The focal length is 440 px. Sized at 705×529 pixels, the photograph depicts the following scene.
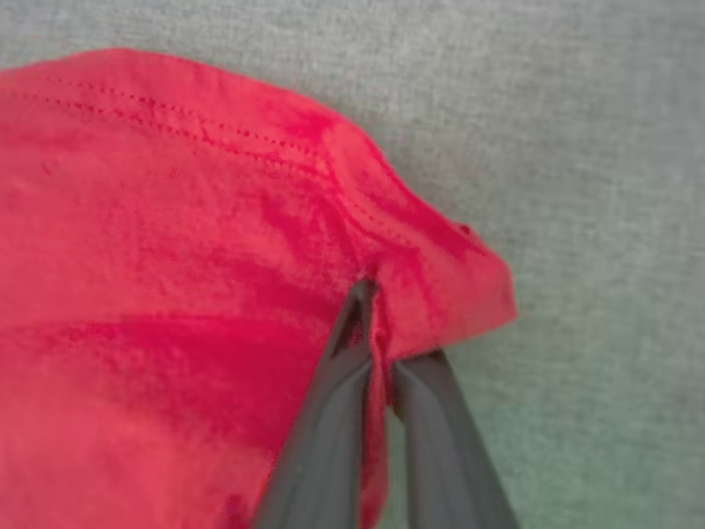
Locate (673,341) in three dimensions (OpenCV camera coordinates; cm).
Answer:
(7.7, 1.8, 9.7)

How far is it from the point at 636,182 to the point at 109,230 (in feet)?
0.43

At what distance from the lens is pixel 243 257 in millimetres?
109

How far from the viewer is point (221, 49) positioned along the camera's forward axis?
0.374 feet

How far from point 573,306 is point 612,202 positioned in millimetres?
27

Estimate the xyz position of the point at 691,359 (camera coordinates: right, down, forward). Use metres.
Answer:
(0.081, 0.023, 0.097)

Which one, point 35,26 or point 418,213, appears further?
point 35,26

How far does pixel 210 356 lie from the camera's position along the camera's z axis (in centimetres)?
10.7

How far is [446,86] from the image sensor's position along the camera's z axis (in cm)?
10.7

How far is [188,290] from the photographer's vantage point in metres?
0.11

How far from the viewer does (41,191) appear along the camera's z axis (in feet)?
0.38

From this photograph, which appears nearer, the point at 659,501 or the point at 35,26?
the point at 659,501

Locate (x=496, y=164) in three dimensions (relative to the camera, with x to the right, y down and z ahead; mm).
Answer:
(35, -25, 104)

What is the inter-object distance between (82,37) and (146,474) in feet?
0.38

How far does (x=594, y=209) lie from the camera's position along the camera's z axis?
101 mm

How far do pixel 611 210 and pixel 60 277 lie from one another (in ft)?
0.46

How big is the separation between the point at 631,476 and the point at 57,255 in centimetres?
15.4

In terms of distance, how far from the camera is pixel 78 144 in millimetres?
116

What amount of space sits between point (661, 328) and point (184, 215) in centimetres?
12.0

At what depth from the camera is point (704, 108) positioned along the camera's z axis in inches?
3.90
